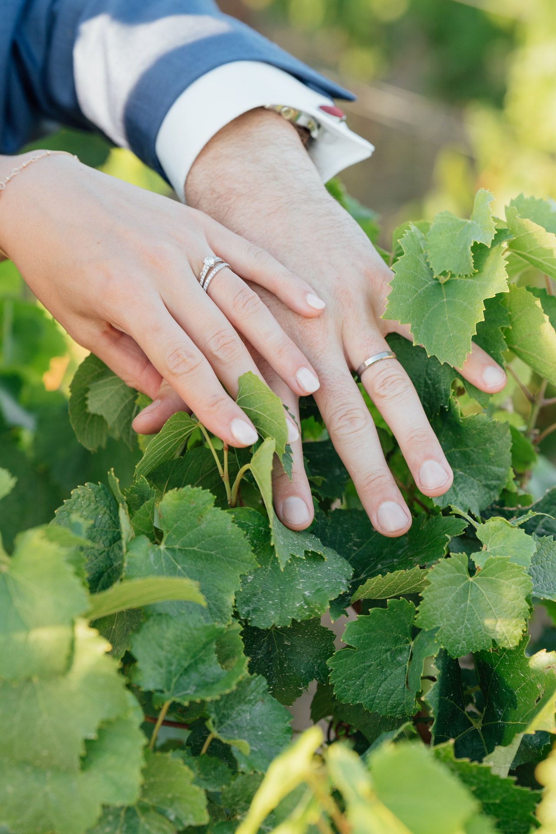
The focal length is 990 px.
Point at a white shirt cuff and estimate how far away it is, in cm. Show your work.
Pixel: (241, 99)
Edge pixels: (166, 116), (371, 144)
Size in the image = sqrt((371 - 166)^2 + (144 - 116)^2) = 207 px
Real size ≈ 9.5 cm
Depth = focal length * real size / size in the image = 990 * 9.5 / 207 = 45.4 cm
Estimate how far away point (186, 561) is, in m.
0.306
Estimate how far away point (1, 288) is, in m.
0.590
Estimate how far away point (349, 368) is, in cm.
40.2
